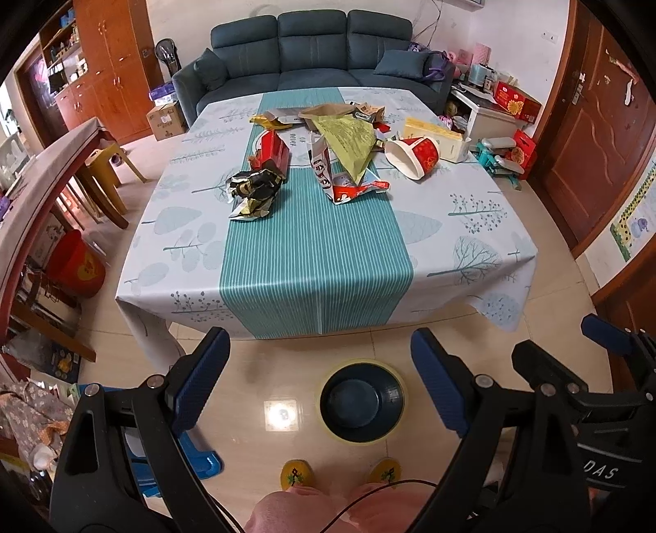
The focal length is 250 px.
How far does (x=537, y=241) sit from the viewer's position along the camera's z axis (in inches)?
45.61

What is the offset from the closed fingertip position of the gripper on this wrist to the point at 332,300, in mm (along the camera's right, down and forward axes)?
(10, 13, 172)

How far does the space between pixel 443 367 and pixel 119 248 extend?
5.499ft

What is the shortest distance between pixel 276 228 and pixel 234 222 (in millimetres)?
61

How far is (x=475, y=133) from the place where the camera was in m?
1.466

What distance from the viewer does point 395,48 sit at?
1.580 meters

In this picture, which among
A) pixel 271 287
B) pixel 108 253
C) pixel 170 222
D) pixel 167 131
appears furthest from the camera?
pixel 167 131

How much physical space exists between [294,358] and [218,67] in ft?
6.959

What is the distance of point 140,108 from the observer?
164.2 cm

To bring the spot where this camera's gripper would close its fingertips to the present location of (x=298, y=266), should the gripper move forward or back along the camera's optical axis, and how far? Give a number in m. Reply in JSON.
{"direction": "forward", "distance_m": 0.155}

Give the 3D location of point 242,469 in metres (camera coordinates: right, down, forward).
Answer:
(-0.285, 0.726, 0.622)

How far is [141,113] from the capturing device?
5.537 feet

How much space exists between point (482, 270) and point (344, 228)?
0.198 metres

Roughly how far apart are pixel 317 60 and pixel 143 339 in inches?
91.94

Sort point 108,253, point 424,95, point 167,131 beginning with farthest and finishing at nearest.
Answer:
point 167,131 → point 424,95 → point 108,253

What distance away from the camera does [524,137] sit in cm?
131.5

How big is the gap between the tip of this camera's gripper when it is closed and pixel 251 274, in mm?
171

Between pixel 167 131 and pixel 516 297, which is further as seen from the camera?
pixel 167 131

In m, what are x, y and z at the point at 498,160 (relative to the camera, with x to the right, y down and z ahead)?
(1.222, -0.711, 1.369)

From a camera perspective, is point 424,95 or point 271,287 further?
point 424,95

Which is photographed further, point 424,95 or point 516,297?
point 424,95

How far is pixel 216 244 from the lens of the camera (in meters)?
0.305

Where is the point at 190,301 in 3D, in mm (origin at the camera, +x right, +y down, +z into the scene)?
(-164, 50, 276)

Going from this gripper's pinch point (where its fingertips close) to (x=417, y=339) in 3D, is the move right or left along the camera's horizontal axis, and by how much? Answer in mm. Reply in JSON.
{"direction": "right", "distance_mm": 42}

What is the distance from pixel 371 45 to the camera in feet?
5.212

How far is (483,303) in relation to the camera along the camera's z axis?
41.6 cm

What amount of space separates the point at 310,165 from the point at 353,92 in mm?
411
